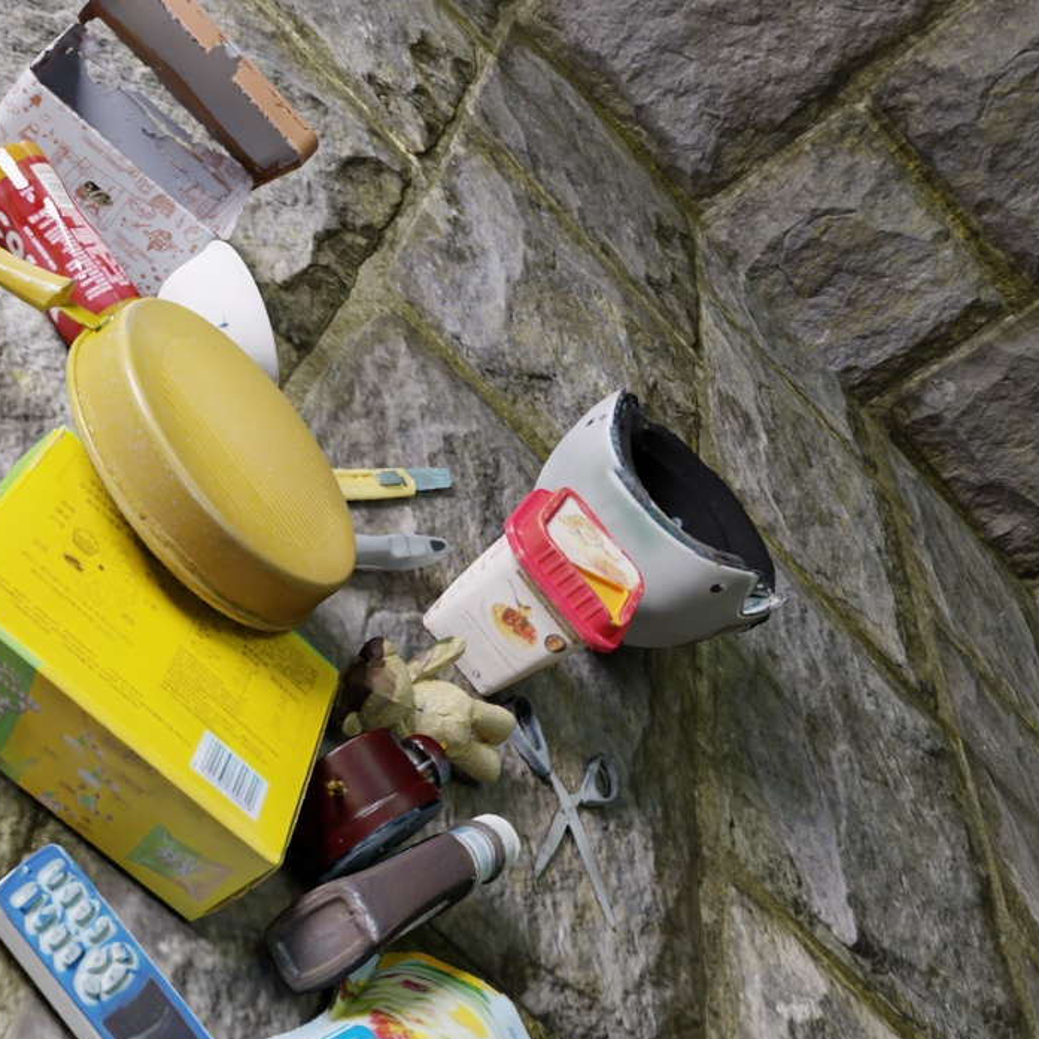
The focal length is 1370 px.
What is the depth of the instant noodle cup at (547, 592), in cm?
99.0
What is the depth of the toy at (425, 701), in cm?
87.8
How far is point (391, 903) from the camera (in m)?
0.721
